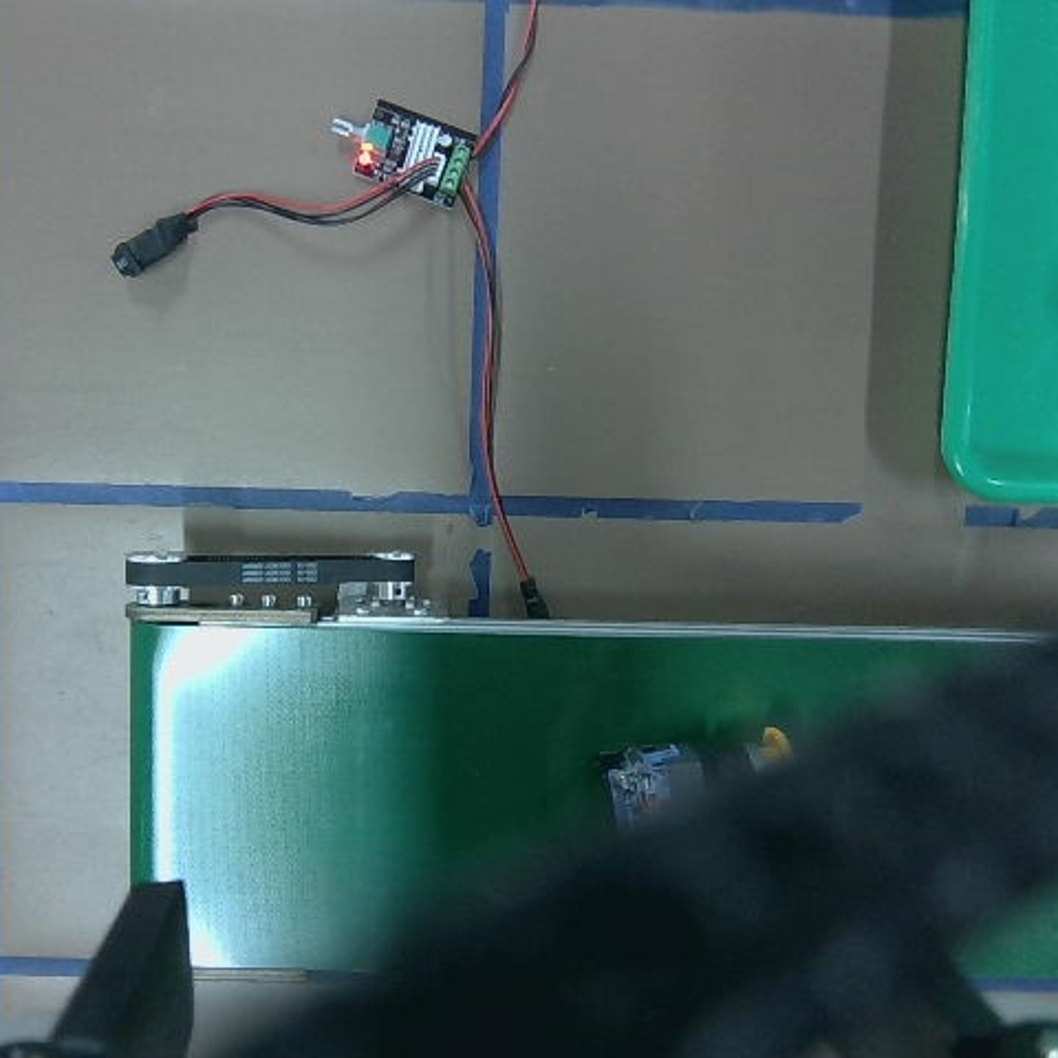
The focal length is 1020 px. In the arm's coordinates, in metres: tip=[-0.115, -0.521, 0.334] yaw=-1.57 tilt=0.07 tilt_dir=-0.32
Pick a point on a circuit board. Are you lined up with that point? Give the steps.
Circuit board: at (402, 137)
Going straight down, the gripper lands at: (491, 899)
Gap right in the picture ~ -0.007 m
Gap up in the picture ~ 0.227 m
Picture right, in the arm's axes = (cos(yaw), sin(yaw)) = (cos(-1.57), sin(-1.57)) = (0.001, -1.000)
Picture up, in the arm's axes = (-sin(yaw), cos(yaw)) = (1.000, 0.001)
Move = gap right * picture right + gap up * picture up = -0.007 * (0.001, -1.000) + 0.227 * (1.000, 0.001) = (0.227, 0.007) m
Goal = tip + move = (-0.115, -0.521) + (0.227, 0.007) = (0.112, -0.514) m
Length of the move = sqrt(0.227**2 + 0.007**2) = 0.227 m
Lined up (within 0.02 m)? 0.227 >= 0.02, so no
